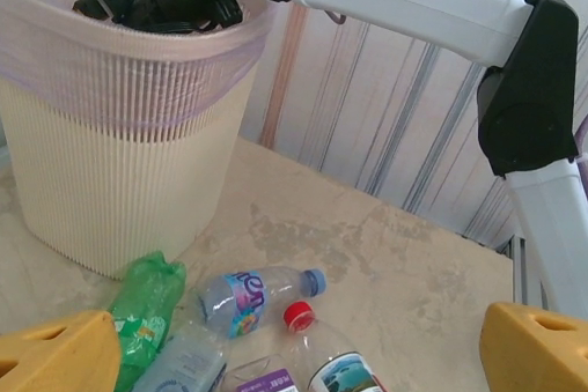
Operator: To centre the bin at (111, 164) in the photo, should the camera be panned right or left? Answer in JSON.
Robot: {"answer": "left"}
Operator: Suppose the bin at (111, 164) gets bumped rightward in the photo. Does that move it toward the centre? Answer in JSON.
Robot: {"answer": "yes"}
